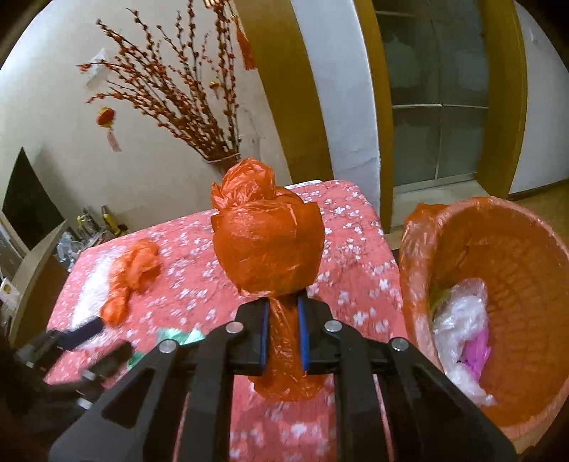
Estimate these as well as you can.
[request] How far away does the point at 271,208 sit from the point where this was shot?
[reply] About 10.0 cm.
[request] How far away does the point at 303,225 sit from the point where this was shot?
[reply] About 9.9 cm.
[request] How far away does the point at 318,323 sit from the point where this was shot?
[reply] About 8.3 cm.
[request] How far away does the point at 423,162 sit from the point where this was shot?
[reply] About 108.4 cm.
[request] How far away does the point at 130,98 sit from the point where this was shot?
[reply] About 28.2 cm.
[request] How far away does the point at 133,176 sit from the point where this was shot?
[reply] About 80.9 cm.
